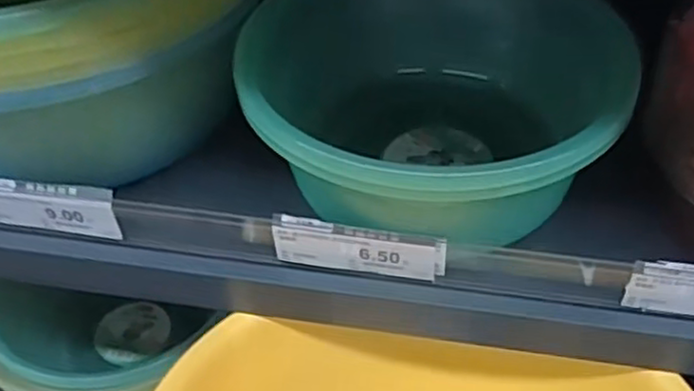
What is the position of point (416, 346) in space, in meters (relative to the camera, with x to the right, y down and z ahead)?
(0.051, 0.111, 0.508)

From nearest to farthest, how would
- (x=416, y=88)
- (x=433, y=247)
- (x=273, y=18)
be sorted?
1. (x=433, y=247)
2. (x=273, y=18)
3. (x=416, y=88)

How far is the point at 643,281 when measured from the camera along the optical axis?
392mm

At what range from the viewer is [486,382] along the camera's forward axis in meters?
0.496

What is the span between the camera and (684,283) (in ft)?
1.265

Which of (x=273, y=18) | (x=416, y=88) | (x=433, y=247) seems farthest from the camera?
(x=416, y=88)

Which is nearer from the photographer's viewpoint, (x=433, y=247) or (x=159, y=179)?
(x=433, y=247)

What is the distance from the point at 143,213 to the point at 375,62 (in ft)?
0.612

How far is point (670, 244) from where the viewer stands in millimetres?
442

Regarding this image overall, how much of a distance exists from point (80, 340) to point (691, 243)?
0.615 m

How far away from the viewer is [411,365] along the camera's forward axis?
0.507 metres

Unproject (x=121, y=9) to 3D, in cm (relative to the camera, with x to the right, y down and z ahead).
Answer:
(-12.1, -10.0, 40.5)

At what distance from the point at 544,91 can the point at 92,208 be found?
1.032ft

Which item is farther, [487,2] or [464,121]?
[464,121]

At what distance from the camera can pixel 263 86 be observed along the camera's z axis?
0.465 metres

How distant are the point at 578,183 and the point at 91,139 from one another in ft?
1.049

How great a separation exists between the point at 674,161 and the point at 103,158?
1.215 feet

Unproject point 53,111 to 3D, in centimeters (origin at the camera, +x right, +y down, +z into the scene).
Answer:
(-18.2, -5.1, 46.7)

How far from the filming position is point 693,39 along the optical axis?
0.413m

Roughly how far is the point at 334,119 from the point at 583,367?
0.243 m

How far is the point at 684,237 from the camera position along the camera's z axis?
1.436 ft

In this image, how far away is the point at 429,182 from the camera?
39.5cm
